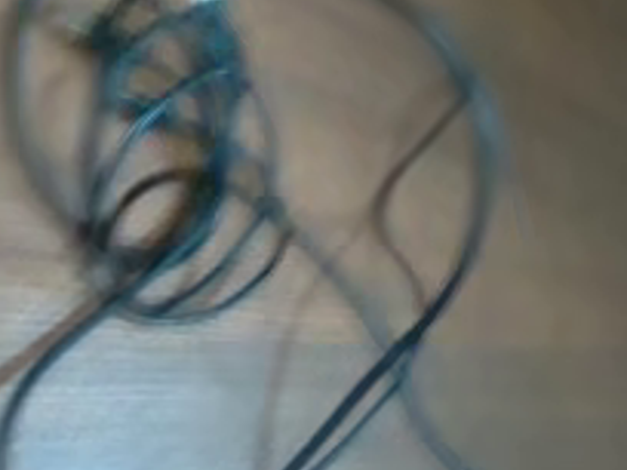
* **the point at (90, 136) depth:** 33.0cm
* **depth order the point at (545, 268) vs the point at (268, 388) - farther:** the point at (545, 268)
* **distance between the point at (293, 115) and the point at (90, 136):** 11.8cm
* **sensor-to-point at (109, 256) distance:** 32.5cm
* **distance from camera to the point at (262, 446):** 36.4cm
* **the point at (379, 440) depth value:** 42.3cm
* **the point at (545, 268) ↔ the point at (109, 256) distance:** 34.6cm
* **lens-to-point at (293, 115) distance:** 42.6cm
